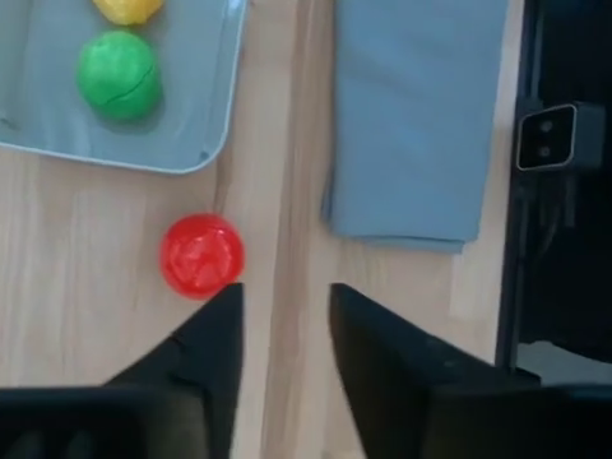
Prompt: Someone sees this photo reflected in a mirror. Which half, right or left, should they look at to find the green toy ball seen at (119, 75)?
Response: right

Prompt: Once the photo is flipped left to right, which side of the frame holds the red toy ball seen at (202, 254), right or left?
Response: right

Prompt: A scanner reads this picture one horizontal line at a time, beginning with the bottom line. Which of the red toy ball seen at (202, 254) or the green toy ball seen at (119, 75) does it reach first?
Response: the red toy ball

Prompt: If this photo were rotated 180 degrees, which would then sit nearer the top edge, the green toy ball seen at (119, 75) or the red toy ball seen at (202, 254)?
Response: the red toy ball

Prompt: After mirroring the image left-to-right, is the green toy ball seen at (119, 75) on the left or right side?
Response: right

